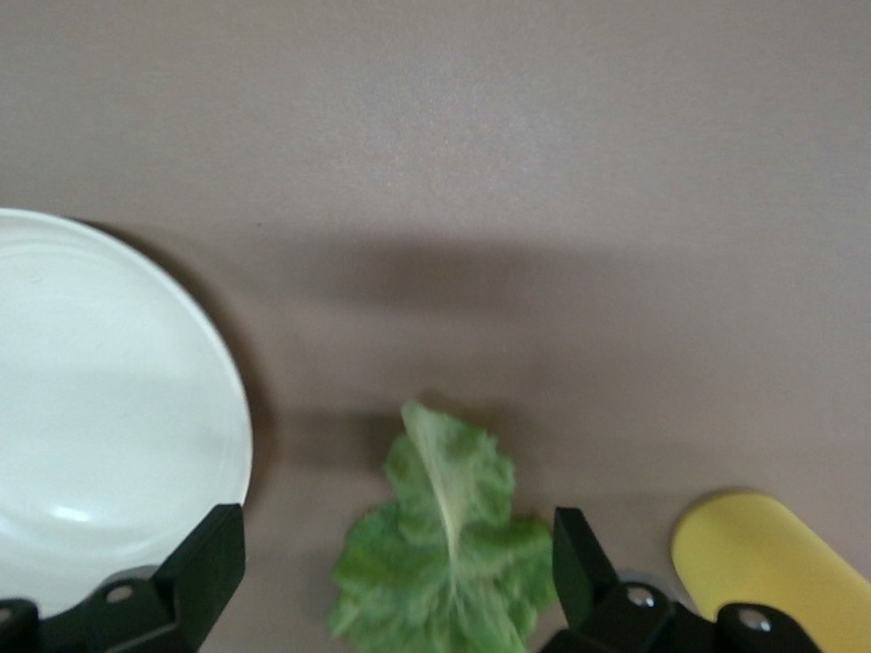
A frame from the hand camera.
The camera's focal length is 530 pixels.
[request] The lettuce leaf at (440, 574) sideways from the fingers: how far?
[reply] Right: 1.2 centimeters.
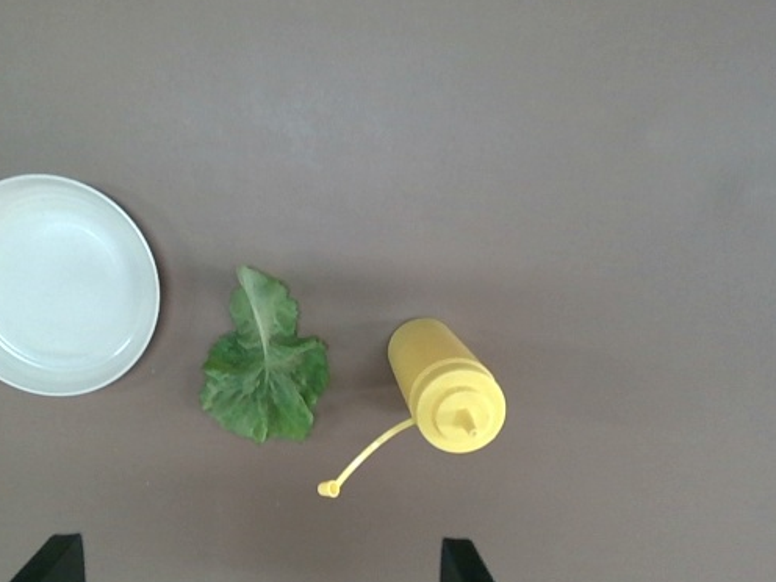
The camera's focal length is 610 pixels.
[request] The yellow squeeze bottle at (456, 401) sideways from the fingers: how far?
A: right: 11.1 centimeters
B: left: 11.1 centimeters
[reply] A: right: 11.1 centimeters
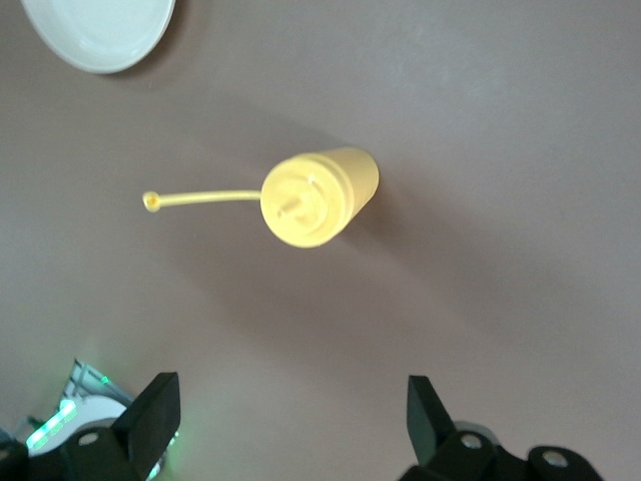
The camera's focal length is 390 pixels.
[request] The yellow squeeze bottle at (312, 192) sideways from the fingers: how far?
[reply] Right: 0.5 centimeters.
